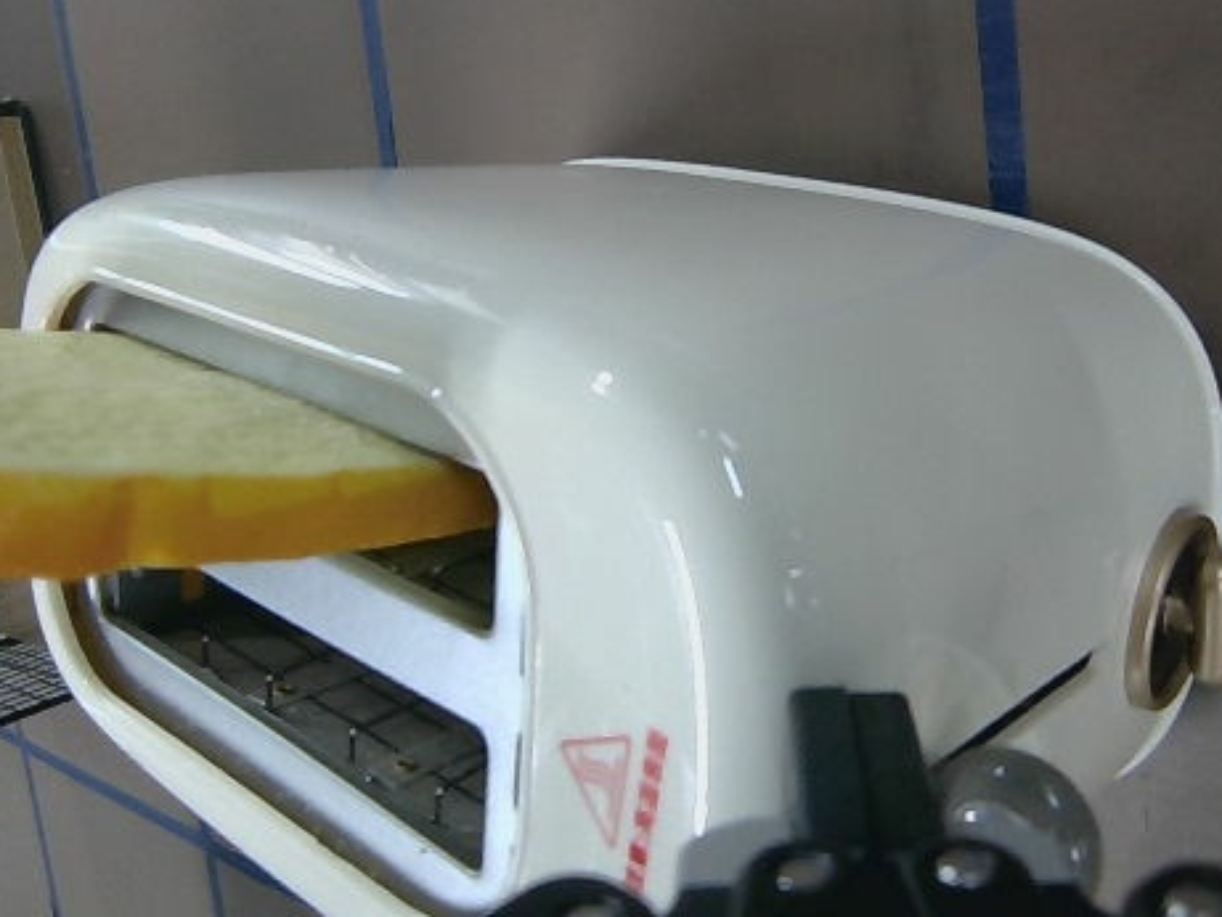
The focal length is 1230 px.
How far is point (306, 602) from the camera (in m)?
0.22
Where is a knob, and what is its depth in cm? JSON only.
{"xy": [1019, 807], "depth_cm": 15.4}
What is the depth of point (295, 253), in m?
0.21
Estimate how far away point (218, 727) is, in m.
0.24
